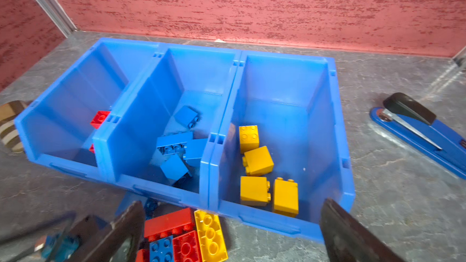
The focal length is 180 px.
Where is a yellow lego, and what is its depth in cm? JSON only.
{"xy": [285, 206], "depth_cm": 24.5}
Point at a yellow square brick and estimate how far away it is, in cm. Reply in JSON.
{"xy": [247, 131], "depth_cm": 30.6}
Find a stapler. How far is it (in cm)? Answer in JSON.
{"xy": [405, 117], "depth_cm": 30.5}
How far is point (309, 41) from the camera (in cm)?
50.9
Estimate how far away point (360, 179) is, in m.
0.29
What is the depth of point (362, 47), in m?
0.49
